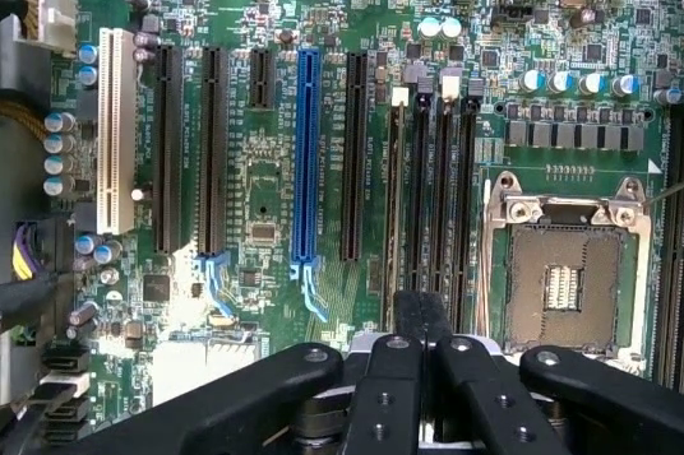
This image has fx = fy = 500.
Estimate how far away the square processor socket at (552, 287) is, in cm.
22.9
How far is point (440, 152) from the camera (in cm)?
21.8
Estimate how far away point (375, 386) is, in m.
0.091
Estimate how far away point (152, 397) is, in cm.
22.6
